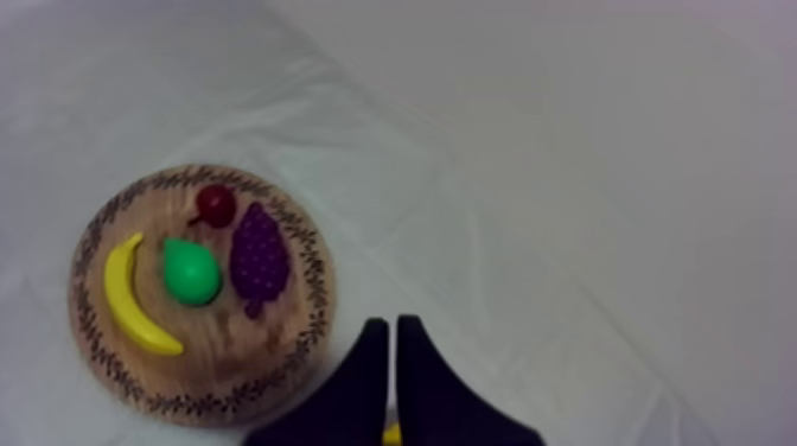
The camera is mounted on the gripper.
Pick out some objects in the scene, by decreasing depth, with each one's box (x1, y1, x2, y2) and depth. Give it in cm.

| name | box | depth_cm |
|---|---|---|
| red toy cherry | [189, 184, 237, 229] | 46.0 |
| purple toy grapes | [229, 202, 289, 319] | 43.3 |
| round wooden plate | [69, 165, 336, 426] | 42.1 |
| green toy pear | [162, 237, 222, 306] | 40.7 |
| yellow object | [104, 232, 184, 356] | 40.5 |

